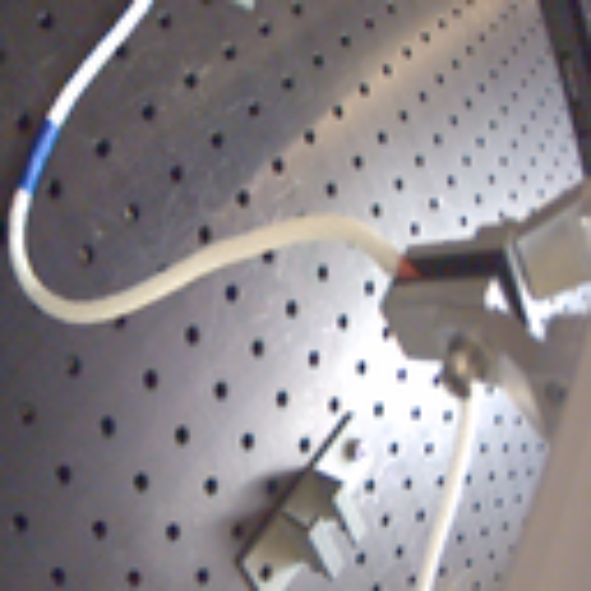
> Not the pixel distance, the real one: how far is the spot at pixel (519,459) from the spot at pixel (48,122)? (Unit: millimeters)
401 millimeters
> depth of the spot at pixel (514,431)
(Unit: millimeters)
383 millimeters
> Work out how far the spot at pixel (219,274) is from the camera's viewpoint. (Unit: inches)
8.8 inches
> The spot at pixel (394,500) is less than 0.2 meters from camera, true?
no
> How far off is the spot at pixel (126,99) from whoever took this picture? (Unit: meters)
0.195 meters
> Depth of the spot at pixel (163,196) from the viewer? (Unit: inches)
8.1 inches
